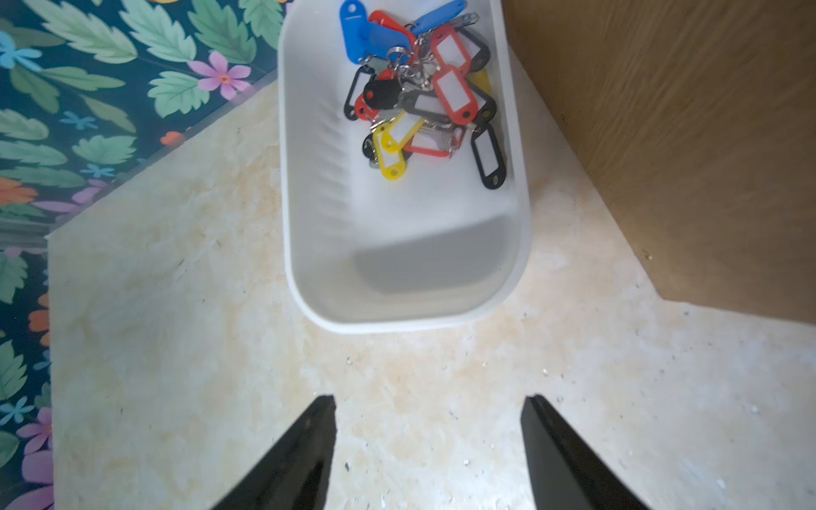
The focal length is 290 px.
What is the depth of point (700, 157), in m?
0.09
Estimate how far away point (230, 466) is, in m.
0.28
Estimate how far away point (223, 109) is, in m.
0.34
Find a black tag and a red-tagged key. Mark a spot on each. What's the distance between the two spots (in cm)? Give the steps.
Black tag: at (381, 92), depth ≈ 24.2 cm
Red-tagged key: at (457, 98), depth ≈ 21.1 cm
Gap in the image plane ≈ 6.4 cm
Depth gap = 24.2 - 21.1 = 3.1 cm
Total distance = sqrt(gap in the image plane^2 + depth gap^2) = sqrt(6.4^2 + 3.1^2) = 7.1 cm
